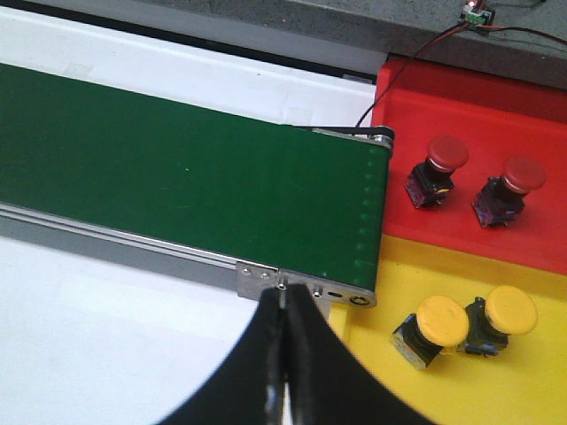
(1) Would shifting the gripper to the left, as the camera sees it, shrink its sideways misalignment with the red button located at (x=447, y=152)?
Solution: no
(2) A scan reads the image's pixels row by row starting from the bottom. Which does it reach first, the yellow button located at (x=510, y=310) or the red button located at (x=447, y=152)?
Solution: the yellow button
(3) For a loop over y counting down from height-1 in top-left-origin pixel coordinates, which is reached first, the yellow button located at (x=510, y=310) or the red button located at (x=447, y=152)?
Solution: the yellow button
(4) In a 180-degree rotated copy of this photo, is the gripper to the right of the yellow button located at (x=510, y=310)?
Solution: yes
